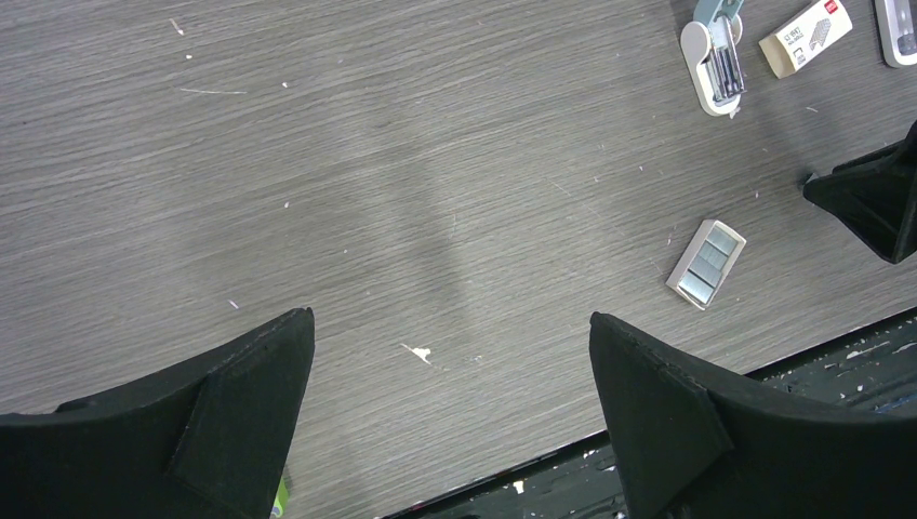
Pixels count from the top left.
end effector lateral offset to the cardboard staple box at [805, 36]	0.241 m right
